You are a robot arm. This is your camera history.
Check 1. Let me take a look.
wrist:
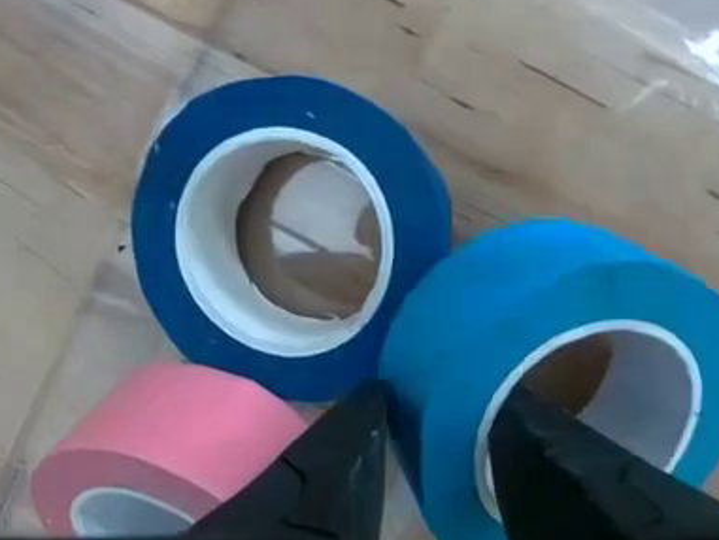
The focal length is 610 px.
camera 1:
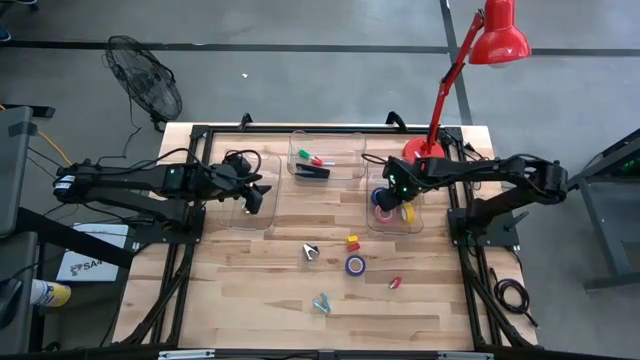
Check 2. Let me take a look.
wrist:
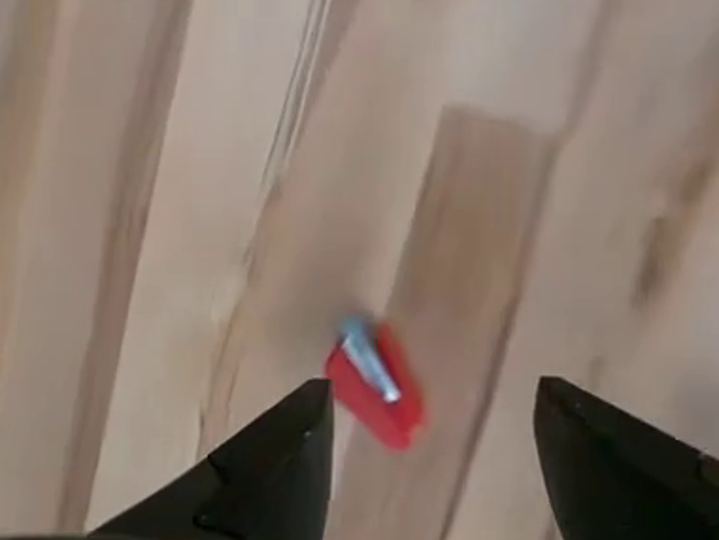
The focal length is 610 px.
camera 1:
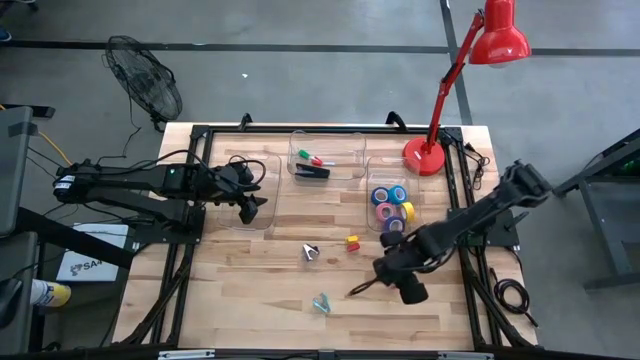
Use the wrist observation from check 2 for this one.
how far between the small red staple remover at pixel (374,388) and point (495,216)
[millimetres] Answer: ~68 millimetres.
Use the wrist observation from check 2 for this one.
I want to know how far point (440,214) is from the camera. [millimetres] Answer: ~201 millimetres.
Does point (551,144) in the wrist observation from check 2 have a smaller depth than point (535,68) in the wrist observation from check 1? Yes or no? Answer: No.
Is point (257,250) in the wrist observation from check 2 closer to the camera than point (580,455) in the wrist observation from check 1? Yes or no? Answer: No.
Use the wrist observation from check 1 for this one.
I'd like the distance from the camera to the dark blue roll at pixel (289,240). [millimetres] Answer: ~143 millimetres.
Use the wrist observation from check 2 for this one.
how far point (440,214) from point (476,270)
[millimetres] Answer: ~22 millimetres.
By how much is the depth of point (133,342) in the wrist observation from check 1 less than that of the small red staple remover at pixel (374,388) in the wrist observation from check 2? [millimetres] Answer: 43 millimetres.
